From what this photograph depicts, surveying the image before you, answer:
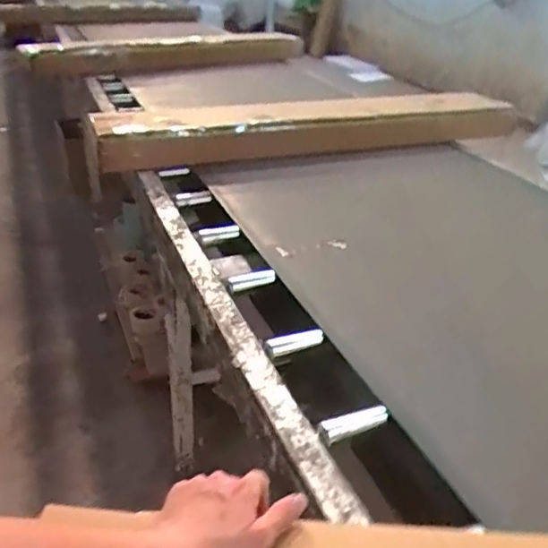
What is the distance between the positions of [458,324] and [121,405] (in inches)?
43.06

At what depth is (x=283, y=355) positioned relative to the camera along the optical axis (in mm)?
907

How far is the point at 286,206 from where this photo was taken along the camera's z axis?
1.48 metres

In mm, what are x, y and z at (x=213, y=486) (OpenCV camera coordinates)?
(-54, 188, 504)

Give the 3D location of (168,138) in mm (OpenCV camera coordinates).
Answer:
(-260, -335, 1404)

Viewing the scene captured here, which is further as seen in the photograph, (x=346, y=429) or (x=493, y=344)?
(x=493, y=344)

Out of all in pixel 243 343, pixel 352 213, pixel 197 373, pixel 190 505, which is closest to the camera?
pixel 190 505

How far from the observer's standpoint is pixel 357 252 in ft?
5.27

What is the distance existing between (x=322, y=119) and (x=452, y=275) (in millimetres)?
572

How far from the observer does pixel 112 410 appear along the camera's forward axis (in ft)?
6.14

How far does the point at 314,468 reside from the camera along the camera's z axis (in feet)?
2.25

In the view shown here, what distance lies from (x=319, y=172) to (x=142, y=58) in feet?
4.10

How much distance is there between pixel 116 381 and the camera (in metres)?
1.89

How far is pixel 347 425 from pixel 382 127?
109.5cm

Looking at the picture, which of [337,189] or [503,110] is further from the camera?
[503,110]

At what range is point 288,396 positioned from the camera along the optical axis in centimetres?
79.0

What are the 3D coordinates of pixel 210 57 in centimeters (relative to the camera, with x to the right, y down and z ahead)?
(-26.9, -92.1, 242.4)

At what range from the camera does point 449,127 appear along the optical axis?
1.73 metres

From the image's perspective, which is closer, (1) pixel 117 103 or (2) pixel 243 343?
(2) pixel 243 343

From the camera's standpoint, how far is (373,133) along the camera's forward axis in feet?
5.34

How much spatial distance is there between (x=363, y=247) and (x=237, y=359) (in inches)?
32.66

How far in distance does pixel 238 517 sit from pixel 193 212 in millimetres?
993

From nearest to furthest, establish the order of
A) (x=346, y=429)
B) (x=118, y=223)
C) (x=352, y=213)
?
(x=346, y=429), (x=352, y=213), (x=118, y=223)
